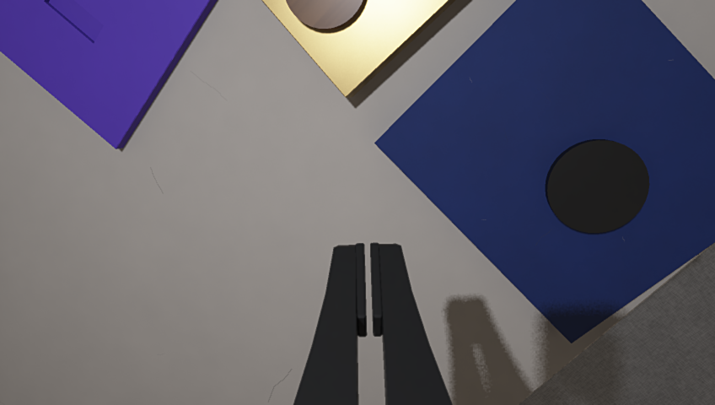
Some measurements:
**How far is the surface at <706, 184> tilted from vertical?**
90°

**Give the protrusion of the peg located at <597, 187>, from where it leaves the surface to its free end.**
6 mm

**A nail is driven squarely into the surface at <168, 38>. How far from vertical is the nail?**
0°

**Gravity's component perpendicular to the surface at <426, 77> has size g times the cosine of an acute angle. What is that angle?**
0°

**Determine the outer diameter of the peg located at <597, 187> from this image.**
55 mm

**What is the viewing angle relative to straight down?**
17°

